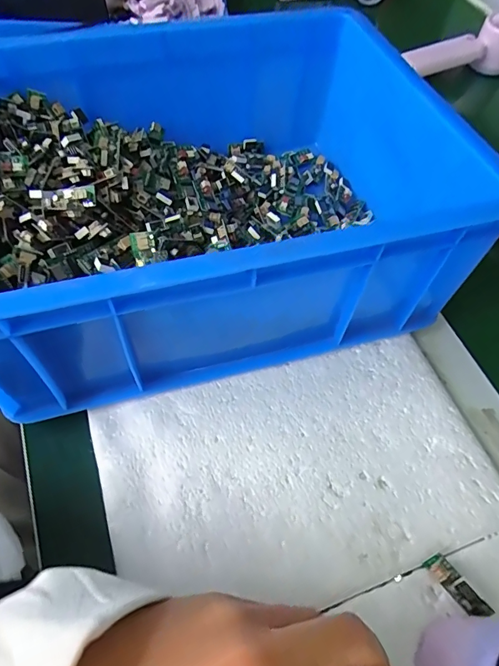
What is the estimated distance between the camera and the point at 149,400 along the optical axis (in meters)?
0.305

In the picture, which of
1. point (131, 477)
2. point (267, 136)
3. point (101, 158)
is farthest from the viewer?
point (267, 136)

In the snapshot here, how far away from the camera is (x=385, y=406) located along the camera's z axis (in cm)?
31.7

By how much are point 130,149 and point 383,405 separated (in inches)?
10.52

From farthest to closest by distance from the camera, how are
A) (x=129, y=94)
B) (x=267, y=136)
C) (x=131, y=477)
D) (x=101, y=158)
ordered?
(x=267, y=136) → (x=129, y=94) → (x=101, y=158) → (x=131, y=477)

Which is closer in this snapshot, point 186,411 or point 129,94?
point 186,411

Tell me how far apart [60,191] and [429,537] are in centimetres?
32.6

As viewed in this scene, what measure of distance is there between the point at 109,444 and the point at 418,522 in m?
0.205

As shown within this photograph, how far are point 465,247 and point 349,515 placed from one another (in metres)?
0.180

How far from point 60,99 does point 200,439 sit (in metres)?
0.291

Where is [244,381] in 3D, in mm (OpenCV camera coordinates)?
(-4, 36, 317)

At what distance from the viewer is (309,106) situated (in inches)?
16.67

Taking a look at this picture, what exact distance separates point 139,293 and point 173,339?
0.082 m

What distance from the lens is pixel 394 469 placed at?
295 millimetres

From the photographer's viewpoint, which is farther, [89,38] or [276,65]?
[276,65]

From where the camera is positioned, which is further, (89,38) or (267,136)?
(267,136)

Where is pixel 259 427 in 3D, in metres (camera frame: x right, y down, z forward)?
(0.007, 0.065, 0.302)

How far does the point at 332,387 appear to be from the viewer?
32.1cm

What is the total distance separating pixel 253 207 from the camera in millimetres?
380

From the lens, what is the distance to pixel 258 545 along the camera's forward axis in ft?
0.871

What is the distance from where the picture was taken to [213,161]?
403mm

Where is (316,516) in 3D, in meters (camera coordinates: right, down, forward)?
(0.042, 0.115, 0.277)

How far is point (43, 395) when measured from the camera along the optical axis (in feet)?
0.928
